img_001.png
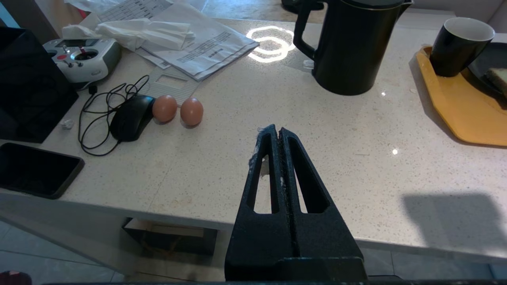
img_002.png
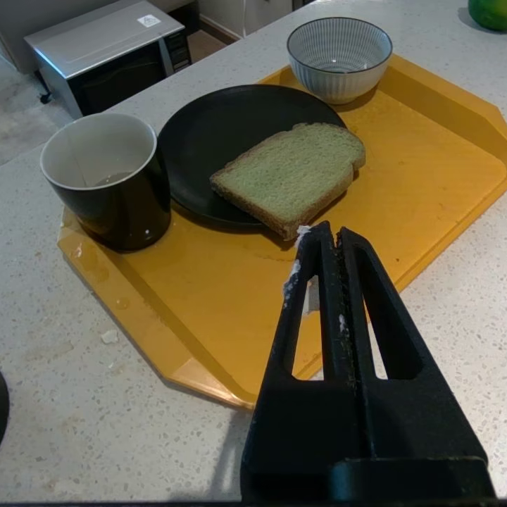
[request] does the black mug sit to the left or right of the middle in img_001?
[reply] right
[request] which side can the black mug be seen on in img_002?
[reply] left
